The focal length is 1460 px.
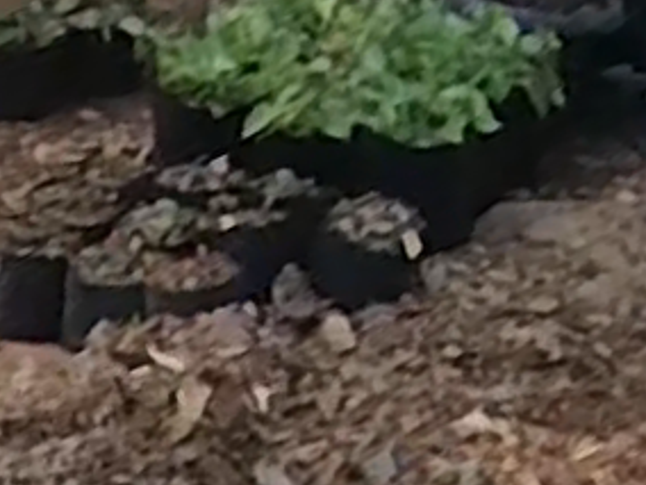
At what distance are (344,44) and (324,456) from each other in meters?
0.789

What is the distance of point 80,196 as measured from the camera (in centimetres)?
148.8

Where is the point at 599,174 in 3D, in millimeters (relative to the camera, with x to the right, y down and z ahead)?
(352, -87, 1891)

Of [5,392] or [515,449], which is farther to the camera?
[5,392]

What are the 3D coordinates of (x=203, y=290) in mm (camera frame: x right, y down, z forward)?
(-108, 43, 1308)

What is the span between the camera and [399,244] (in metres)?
1.419

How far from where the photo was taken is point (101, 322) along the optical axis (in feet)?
4.389

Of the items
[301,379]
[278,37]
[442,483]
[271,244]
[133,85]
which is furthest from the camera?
[133,85]

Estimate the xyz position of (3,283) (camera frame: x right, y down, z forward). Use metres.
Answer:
(-0.301, 0.039, 1.354)

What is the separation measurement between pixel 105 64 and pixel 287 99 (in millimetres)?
394

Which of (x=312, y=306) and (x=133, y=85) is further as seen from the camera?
(x=133, y=85)

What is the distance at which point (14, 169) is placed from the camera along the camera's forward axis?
5.552ft

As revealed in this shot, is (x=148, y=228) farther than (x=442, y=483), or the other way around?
(x=148, y=228)

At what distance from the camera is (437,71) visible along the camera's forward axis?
1.618 meters

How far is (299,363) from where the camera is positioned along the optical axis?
48.41 inches

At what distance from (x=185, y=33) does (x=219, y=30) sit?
39 mm

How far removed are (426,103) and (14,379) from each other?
547 mm

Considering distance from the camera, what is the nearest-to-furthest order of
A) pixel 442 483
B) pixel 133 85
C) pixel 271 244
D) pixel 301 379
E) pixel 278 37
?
pixel 442 483, pixel 301 379, pixel 271 244, pixel 278 37, pixel 133 85

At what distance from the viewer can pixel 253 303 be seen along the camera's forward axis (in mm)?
1338

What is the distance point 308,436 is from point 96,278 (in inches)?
13.76

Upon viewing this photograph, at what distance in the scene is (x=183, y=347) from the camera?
3.993 ft

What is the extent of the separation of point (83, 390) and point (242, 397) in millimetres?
158

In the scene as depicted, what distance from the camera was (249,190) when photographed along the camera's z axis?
1.464 metres
